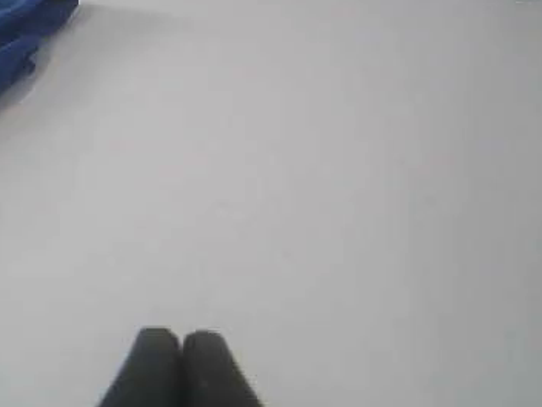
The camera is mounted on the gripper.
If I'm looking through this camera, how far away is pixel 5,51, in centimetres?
~47.3 centimetres.
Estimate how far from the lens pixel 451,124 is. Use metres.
~0.509 metres.
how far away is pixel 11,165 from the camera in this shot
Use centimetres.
~42.5 centimetres.
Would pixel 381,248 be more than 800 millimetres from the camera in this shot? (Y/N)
N.
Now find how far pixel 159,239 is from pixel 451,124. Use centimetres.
~22.1 centimetres.
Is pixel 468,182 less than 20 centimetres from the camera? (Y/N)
N.
